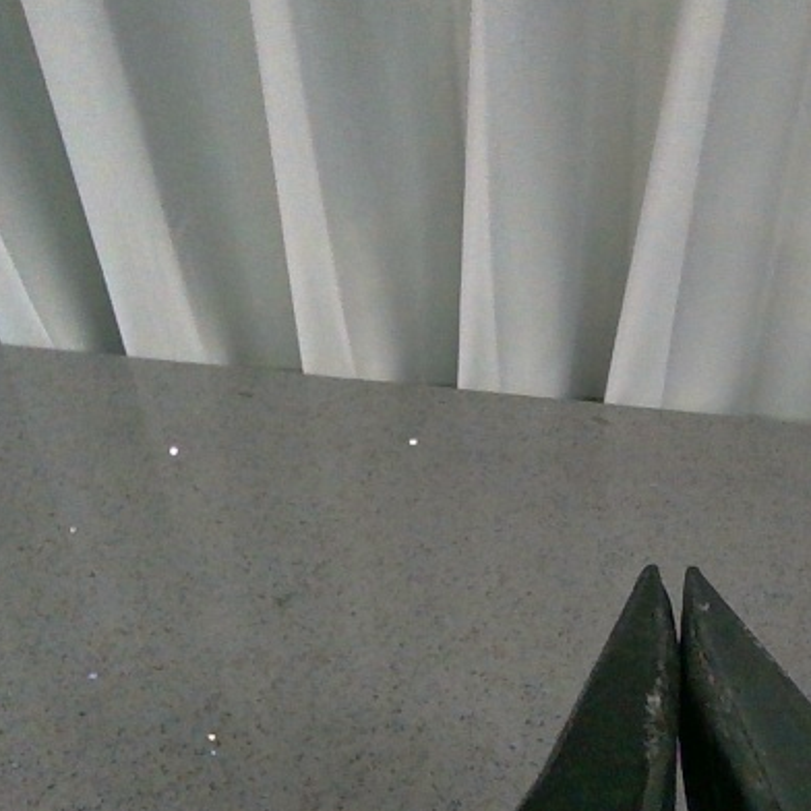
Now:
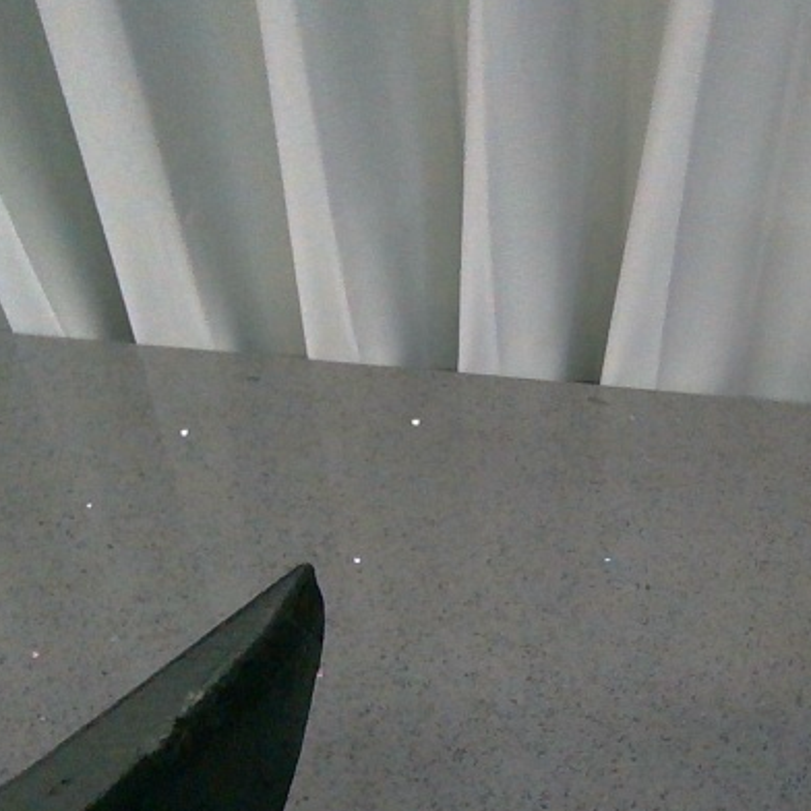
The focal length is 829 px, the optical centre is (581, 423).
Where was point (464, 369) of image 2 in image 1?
[464, 385]
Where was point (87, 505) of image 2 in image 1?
[71, 530]
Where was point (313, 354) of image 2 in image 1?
[308, 369]
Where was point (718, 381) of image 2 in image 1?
[726, 400]
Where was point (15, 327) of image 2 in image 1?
[2, 338]
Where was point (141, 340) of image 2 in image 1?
[132, 352]
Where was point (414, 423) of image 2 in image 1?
[412, 443]
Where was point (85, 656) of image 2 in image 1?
[63, 695]
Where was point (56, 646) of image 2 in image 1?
[33, 684]
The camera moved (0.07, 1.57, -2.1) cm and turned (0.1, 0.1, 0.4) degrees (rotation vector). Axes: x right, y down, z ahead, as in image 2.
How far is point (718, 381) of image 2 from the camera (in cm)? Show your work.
Same point in image 1: (726, 400)
Lens distortion: small
With the camera's turn undone = (726, 400) rotated by (-0.1, -0.1, -0.4) degrees = (724, 400)
Disparity in y = 400 - 381 = 19 px
Pixels from centre = 400 - 423 = -23 px
Depth = (focal length * move down - pixels from centre * move ahead) / disparity = (829 * 1.57 - (-23) * (-2.1)) / 19 = (1301.53 - 48.3) / 19 = 1253.23 / 19 = 66.0 cm
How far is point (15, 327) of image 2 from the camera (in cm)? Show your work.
Same point in image 1: (2, 338)
Lens distortion: too large to triangulate
Estimated depth: about 73.8 cm
